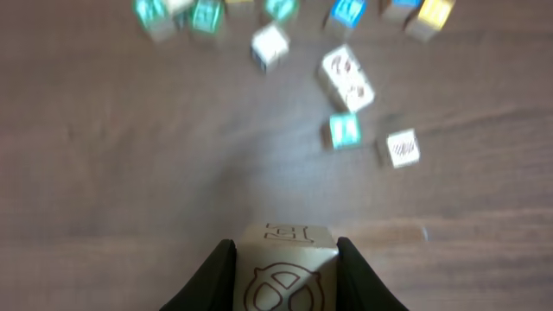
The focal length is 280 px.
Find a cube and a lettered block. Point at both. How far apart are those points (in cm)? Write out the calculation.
Cube: at (270, 41), depth ≈ 28.8 cm
Lettered block: at (342, 77), depth ≈ 29.1 cm
Offset across the image ≈ 8.3 cm
Depth offset = 29.1 - 28.8 = 0.3 cm
Straight-line distance = √(offset across the image² + depth offset²) = √(8.3² + 0.3²) = 8.3 cm
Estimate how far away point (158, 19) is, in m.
0.288
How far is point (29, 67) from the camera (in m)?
0.303
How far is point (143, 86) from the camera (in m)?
0.309
